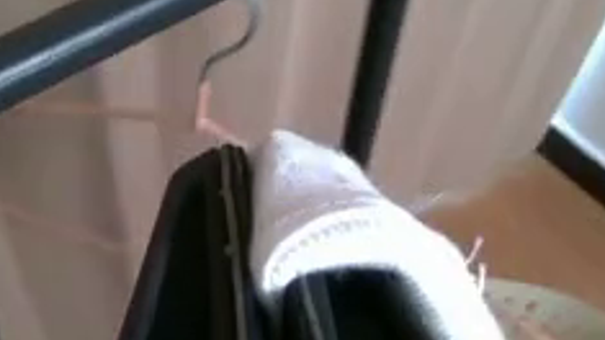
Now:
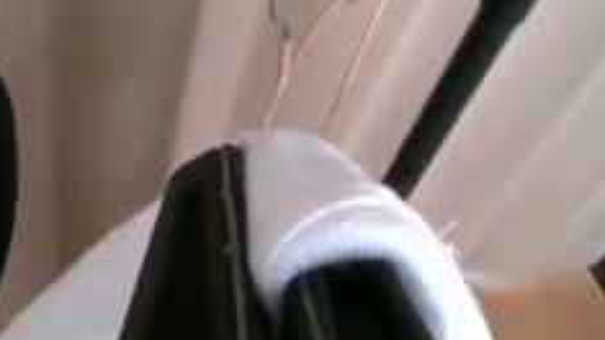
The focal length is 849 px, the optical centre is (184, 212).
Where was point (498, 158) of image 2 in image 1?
[420, 86]
